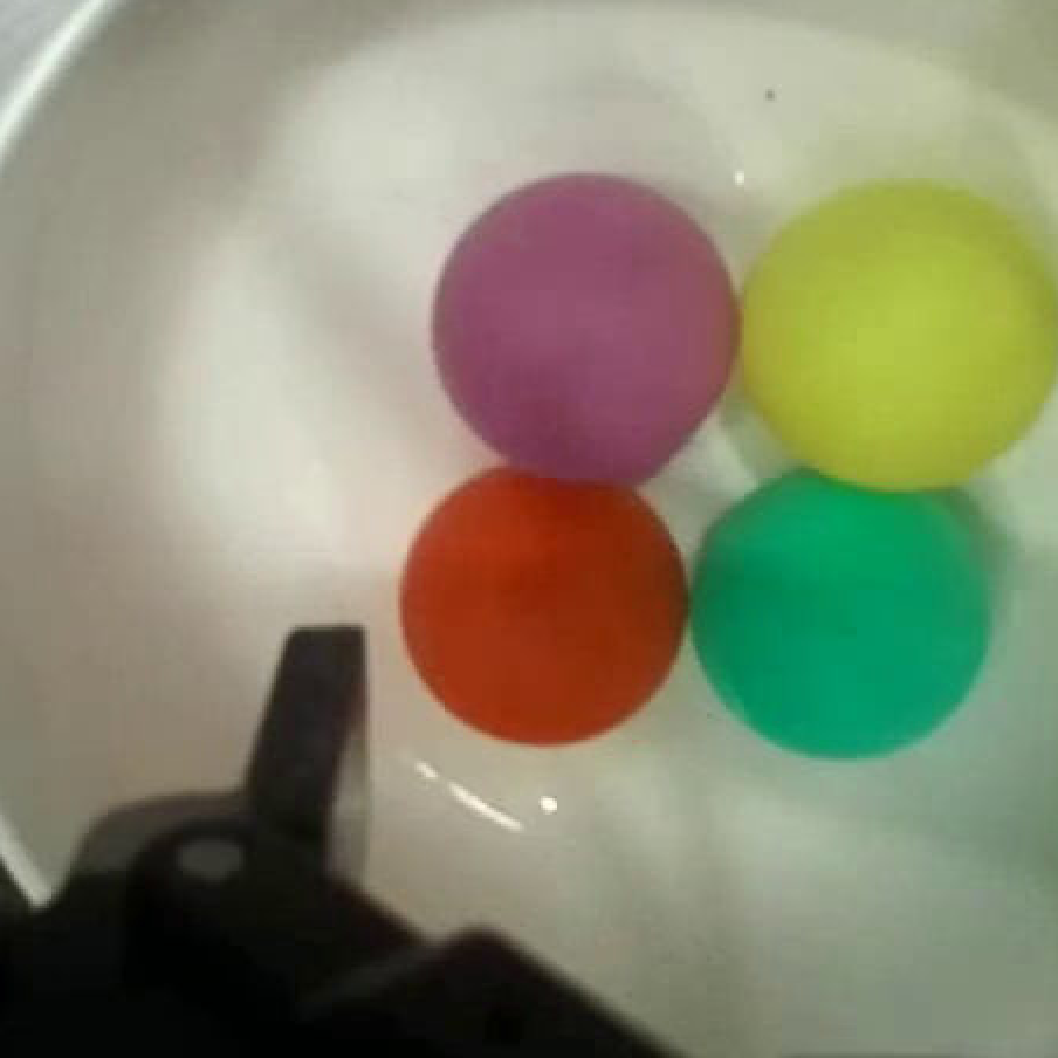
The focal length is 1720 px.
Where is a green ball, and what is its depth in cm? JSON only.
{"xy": [839, 619], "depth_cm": 22.3}
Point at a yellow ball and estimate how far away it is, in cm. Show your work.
Position in the image: (900, 338)
Edge pixels: (901, 179), (901, 492)
Span in pixels = 492 − 179 = 313 px
Real span ≈ 4.0 cm
Distance = focal length × real span / span in pixels = 1720 × 4.0 / 313 = 22.0 cm
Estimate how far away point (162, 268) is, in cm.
21.8
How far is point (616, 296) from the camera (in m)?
0.21
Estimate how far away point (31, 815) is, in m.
0.21
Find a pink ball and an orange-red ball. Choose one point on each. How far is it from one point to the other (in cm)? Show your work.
Pink ball: pixel (584, 331), depth ≈ 21.3 cm
Orange-red ball: pixel (544, 605), depth ≈ 23.1 cm
Gap across the image ≈ 3.6 cm
Depth gap = 23.1 − 21.3 = 1.8 cm
Distance = √(gap across the image² + depth gap²) = √(3.6² + 1.8²) = 4.0 cm
